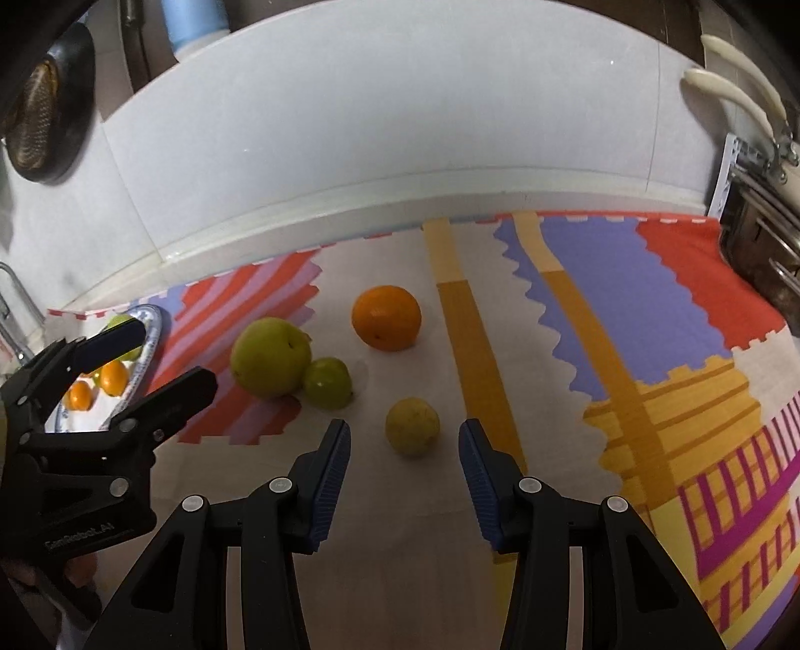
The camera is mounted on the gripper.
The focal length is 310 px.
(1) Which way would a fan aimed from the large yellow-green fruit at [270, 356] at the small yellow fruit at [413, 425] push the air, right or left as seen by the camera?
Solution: right
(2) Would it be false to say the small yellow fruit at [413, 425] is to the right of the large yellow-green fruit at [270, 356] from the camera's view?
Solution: no
